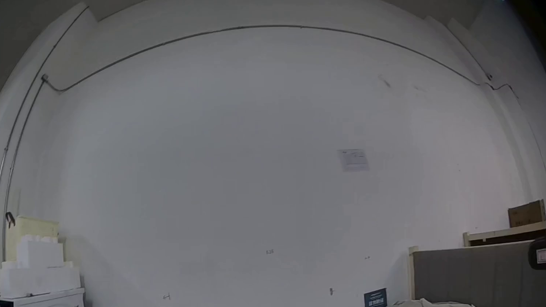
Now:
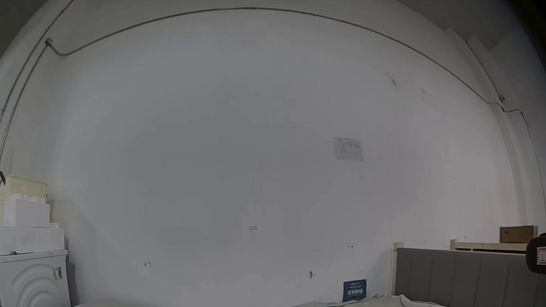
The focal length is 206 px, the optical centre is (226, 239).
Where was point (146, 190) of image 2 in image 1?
[158, 223]
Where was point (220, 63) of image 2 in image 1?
[216, 88]
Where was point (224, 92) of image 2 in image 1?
[224, 117]
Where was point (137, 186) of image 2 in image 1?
[149, 220]
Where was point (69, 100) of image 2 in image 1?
[70, 136]
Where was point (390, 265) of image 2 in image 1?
[407, 270]
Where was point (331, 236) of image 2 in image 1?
[347, 250]
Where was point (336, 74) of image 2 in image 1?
[330, 84]
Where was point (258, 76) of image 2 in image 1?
[255, 97]
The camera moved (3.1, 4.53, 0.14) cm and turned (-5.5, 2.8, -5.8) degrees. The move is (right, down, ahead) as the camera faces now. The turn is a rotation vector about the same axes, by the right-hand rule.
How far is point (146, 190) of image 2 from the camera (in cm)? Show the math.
In image 1: (158, 223)
Lens distortion: too large to triangulate
Depth ≈ 120.1 cm
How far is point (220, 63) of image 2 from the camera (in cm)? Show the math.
In image 1: (216, 88)
Lens distortion: too large to triangulate
Depth ≈ 116.0 cm
